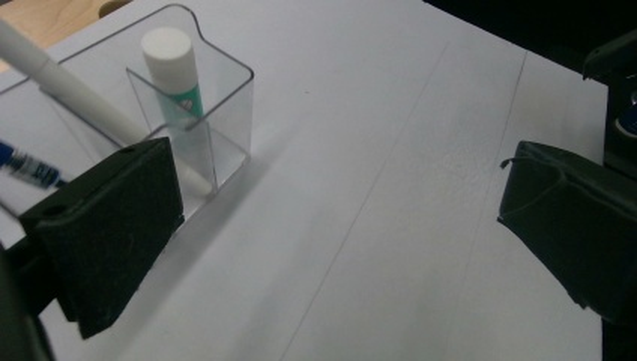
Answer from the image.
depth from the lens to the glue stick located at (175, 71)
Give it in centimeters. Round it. Approximately 17 centimeters
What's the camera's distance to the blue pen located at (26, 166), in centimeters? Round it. Approximately 14 centimeters
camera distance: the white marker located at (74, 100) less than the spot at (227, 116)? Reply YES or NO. YES
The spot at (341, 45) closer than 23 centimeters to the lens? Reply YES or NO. NO
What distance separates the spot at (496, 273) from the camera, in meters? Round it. Approximately 0.25 meters
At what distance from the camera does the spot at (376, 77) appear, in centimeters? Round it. Approximately 34 centimeters
